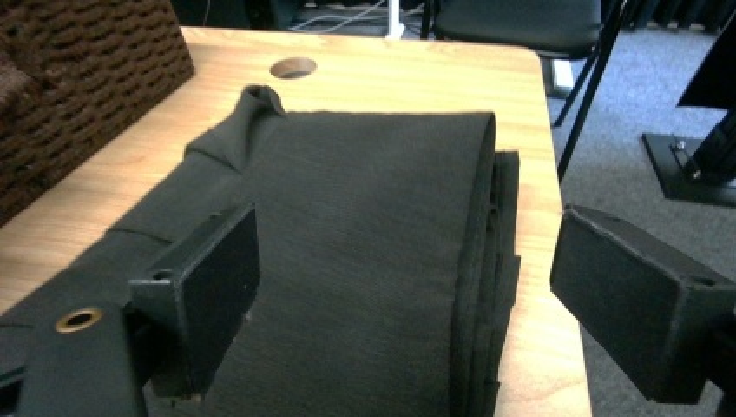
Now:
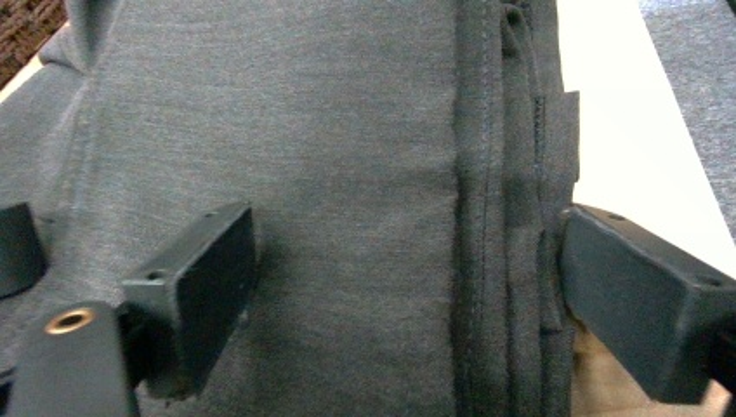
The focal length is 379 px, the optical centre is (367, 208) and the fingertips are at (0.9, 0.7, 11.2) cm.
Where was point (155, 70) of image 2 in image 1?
[288, 184]
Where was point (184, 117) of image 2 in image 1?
[305, 218]
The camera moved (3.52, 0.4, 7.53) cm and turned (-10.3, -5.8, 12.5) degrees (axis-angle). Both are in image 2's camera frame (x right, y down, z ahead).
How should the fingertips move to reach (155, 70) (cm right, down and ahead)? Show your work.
Same point in image 1: (288, 184)
Lens distortion: small
With the camera's turn undone = (288, 184) rotated by (10.3, 5.8, -12.5) degrees = (315, 129)
Shift in x = 315 - 155 = 160 px
Pixels from centre = 315 - 367 = -52 px
Depth = (focal length · move right - pixels from centre · move ahead) / shift = (379 · 3.52 - (-52) · 7.53) / 160 = (1334.08 - (-391.56)) / 160 = 1725.64 / 160 = 10.8 cm
Right of the camera = (x - centre x) · depth / focal length = (155 - 367) · 10.8 / 379 = -6.0 cm
Down from the camera = (y - centre y) · depth / focal length = (70 - 208) · 10.8 / 379 = -3.9 cm
Offset = (right, down, depth) - fingertips = (-6.0, -3.9, 10.8) - (0.9, 0.7, 11.2) = (-6.9, -4.6, -0.4) cm
Would the fingertips close on that exact spot? no
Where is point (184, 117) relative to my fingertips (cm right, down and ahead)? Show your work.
Same point in image 1: (305, 218)
Lens distortion: small
With the camera's turn undone = (305, 218) rotated by (10.3, 5.8, -12.5) degrees = (340, 159)
Shift in x = 340 - 184 = 156 px
Pixels from centre = 340 - 367 = -27 px
Depth = (focal length · move right - pixels from centre · move ahead) / shift = (379 · 3.52 - (-27) · 7.53) / 156 = (1334.08 - (-203.31)) / 156 = 1537.39 / 156 = 9.9 cm
Right of the camera = (x - centre x) · depth / focal length = (184 - 367) · 9.9 / 379 = -4.8 cm
Down from the camera = (y - centre y) · depth / focal length = (117 - 208) · 9.9 / 379 = -2.4 cm
Offset = (right, down, depth) - fingertips = (-4.8, -2.4, 9.9) - (0.9, 0.7, 11.2) = (-5.7, -3.1, -1.3) cm
Would the fingertips close on that exact spot? no
